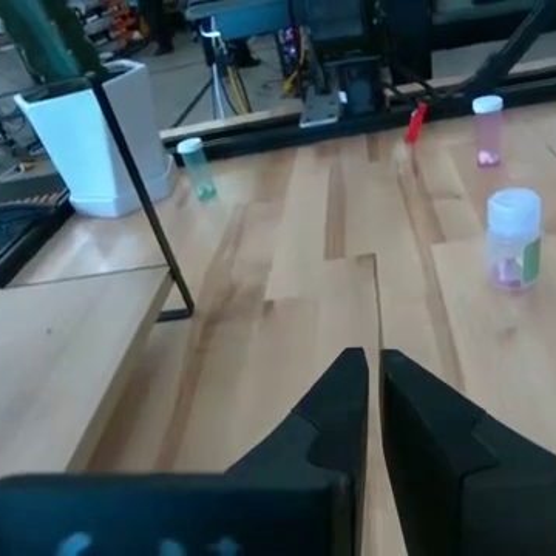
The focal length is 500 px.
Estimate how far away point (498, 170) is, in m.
0.48
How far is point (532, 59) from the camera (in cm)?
70.7
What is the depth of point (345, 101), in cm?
63.7
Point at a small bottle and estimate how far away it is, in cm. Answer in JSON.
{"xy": [513, 203], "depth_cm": 30.9}
